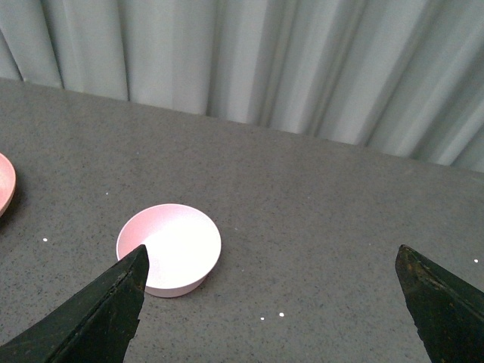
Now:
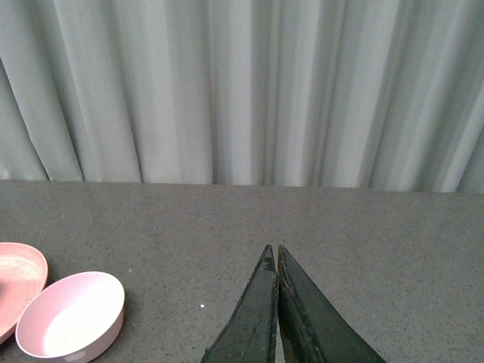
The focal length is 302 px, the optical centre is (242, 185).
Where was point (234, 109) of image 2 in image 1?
[242, 34]
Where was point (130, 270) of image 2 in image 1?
[107, 193]
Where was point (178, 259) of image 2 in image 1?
[160, 189]
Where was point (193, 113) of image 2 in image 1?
[196, 30]
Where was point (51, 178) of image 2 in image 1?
[24, 79]
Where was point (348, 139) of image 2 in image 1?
[357, 91]
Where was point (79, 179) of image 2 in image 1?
[57, 86]
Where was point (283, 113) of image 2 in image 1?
[295, 48]
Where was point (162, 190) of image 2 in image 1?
[150, 113]
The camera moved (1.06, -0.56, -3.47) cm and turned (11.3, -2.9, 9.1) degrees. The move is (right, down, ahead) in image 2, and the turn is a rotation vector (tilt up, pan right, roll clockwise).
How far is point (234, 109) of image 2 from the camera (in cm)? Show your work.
Match in image 1: (242, 34)
Lens distortion: small
With the camera's turn undone = (242, 34) rotated by (-11.3, 2.9, -9.1) degrees = (239, 103)
Disparity in y = 103 - 109 = -6 px, too small to triangulate
Depth by eye ≈ 65.1 cm
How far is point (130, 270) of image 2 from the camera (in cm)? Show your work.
Match in image 1: (107, 193)
Lens distortion: small
With the camera's turn undone = (107, 193) rotated by (-11.3, 2.9, -9.1) degrees = (129, 273)
Disparity in y = 273 - 270 = 3 px, too small to triangulate
Depth by eye ≈ 49.0 cm
